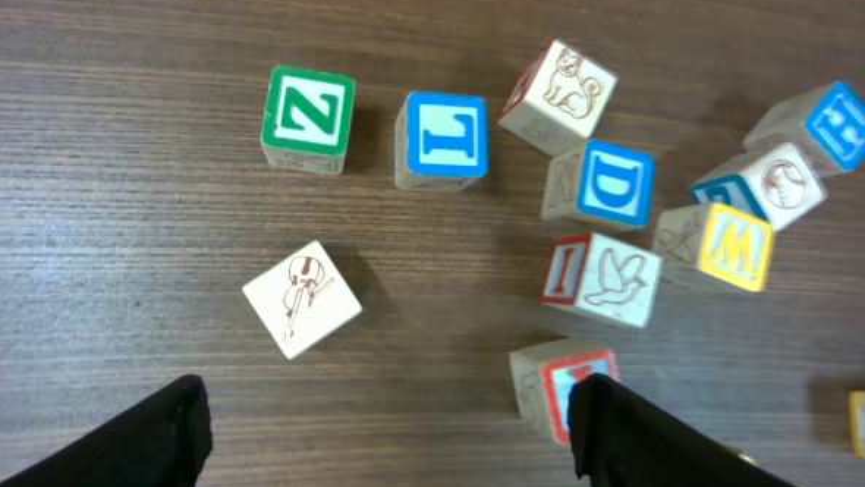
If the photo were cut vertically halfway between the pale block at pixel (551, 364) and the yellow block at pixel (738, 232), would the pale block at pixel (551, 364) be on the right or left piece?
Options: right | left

left

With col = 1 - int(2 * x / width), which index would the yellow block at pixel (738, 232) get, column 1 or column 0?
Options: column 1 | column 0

column 0

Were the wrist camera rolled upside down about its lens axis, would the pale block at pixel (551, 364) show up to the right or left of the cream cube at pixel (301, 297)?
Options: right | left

left

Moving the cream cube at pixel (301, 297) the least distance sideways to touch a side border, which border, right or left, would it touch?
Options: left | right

left

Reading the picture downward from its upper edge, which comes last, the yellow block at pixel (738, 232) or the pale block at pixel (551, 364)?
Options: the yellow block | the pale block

the pale block

